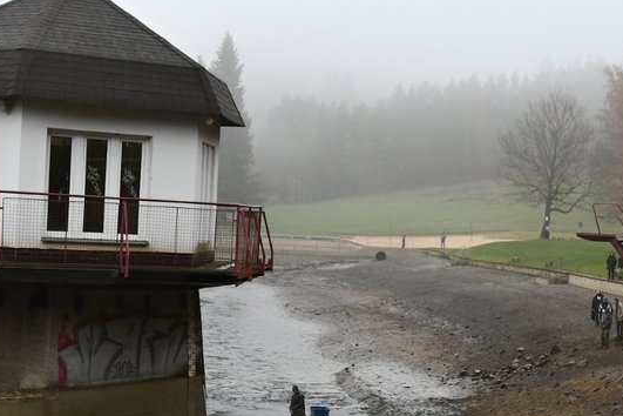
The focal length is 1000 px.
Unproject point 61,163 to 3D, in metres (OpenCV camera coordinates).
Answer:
(-4.56, -0.81, 18.78)

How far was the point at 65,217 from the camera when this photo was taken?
18392mm

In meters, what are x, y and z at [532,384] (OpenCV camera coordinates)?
(7.26, 5.82, 32.59)

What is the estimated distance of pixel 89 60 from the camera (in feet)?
61.5

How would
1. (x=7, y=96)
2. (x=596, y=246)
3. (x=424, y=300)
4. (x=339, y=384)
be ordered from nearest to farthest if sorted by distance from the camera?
(x=7, y=96), (x=339, y=384), (x=424, y=300), (x=596, y=246)

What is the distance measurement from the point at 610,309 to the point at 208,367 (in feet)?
52.5

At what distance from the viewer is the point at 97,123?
1884cm

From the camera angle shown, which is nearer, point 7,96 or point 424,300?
point 7,96

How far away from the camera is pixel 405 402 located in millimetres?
33529

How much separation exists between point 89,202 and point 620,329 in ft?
73.1

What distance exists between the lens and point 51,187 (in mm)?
18669

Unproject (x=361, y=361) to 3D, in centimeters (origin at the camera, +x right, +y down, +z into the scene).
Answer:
(216, 652, 4263)

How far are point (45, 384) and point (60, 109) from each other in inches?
197

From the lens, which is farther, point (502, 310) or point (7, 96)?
point (502, 310)

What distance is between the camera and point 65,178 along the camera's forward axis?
740 inches

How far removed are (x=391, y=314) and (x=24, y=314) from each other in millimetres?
38803

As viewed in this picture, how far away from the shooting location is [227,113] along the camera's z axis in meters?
20.7

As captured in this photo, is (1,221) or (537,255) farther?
(537,255)

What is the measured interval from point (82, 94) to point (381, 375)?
23.5 metres

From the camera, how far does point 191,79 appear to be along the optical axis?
64.1 feet

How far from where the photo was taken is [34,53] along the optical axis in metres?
18.2

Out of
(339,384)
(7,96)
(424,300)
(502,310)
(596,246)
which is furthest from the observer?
(596,246)

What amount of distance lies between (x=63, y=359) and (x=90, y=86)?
4.97 meters
